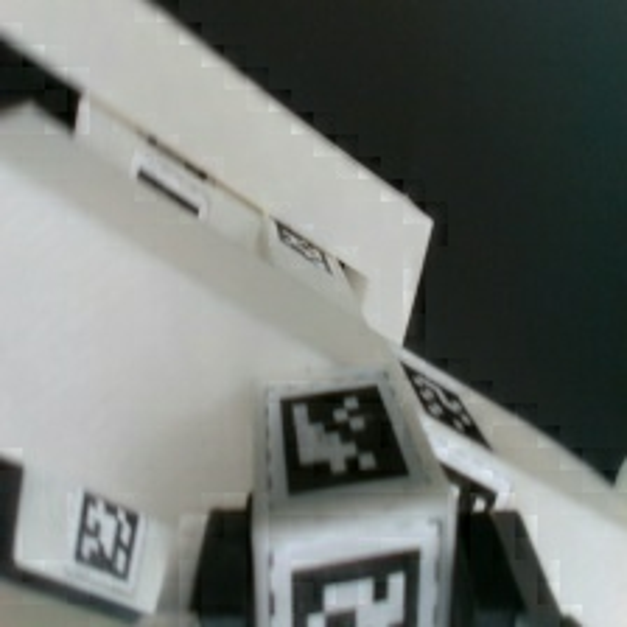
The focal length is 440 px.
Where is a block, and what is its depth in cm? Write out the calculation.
Pixel: (354, 510)
Opposite edges: (253, 498), (452, 498)
Span in pixels = 452 - 253 = 199 px
Real span ≈ 3.0 cm
Depth = focal length · real span / span in pixels = 440 · 3.0 / 199 = 6.6 cm
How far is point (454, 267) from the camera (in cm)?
21.1
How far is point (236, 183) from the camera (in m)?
0.16
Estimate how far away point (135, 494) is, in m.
0.09
